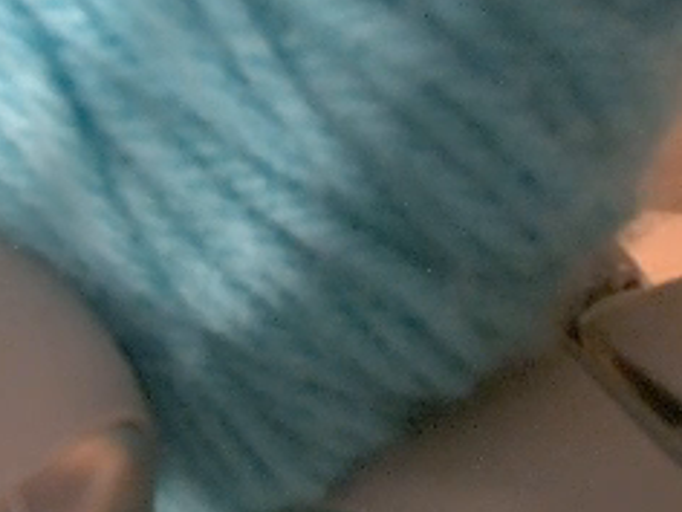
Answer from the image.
1. Tell me the distance from the viewpoint to the skein @ (244, 62).
1. 3 cm
2. 6 cm
3. 2 cm
2. 6 cm
2. Where along the depth axis is the surface at (354, 134), counting from the camera?
1. 11 cm
2. 39 cm
3. 21 cm
4. 6 cm
4. 6 cm
3. I need to know: is the surface at (241, 282) over 8 cm from the camera?
1. No
2. Yes
1. No
